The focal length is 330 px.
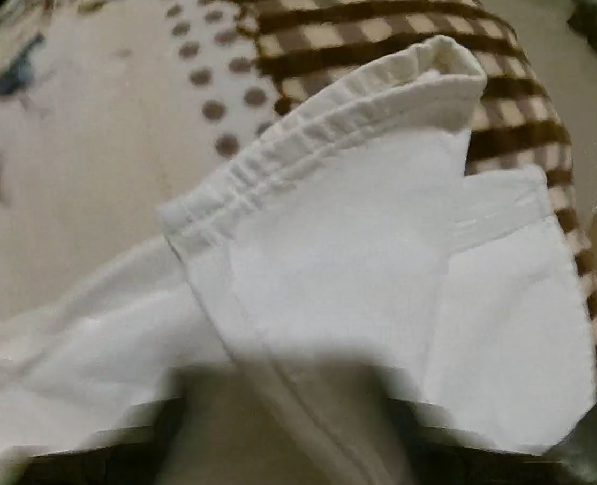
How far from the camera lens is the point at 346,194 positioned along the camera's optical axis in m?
0.116

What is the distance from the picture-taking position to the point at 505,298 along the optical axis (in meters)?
0.114

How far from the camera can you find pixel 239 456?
0.099m

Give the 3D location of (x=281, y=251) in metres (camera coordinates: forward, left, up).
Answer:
(0.113, 0.006, -0.003)

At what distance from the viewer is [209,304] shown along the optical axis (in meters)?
0.107

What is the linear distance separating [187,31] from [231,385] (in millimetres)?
163

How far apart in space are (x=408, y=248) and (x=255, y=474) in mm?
99

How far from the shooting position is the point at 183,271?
0.110 metres

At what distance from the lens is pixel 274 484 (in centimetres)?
9.8

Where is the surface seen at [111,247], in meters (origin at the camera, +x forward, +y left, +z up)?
(0.119, 0.075, 0.000)

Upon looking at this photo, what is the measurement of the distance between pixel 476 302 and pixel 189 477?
0.129 meters

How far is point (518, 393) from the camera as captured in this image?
0.108 meters

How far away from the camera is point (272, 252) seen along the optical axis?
0.113 metres

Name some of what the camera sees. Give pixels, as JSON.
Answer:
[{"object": "brown checked blanket", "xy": [385, 15]}]
